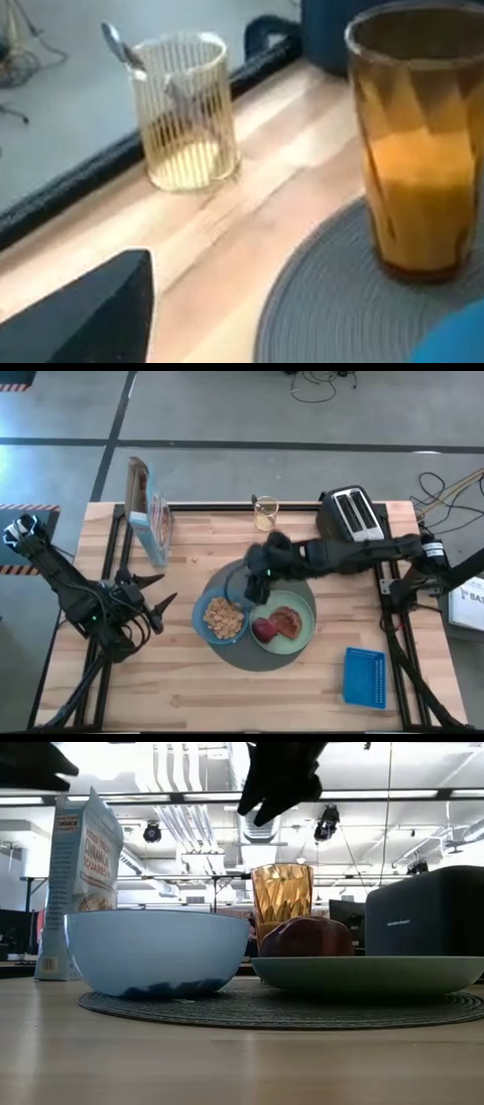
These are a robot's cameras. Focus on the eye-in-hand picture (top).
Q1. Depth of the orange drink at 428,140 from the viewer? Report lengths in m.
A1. 0.364 m

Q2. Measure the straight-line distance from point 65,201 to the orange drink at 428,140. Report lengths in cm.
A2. 30.7 cm

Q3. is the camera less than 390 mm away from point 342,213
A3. No

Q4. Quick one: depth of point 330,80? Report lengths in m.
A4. 0.684 m

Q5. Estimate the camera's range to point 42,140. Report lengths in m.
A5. 2.485 m

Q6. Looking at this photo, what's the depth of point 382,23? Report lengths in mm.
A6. 399 mm

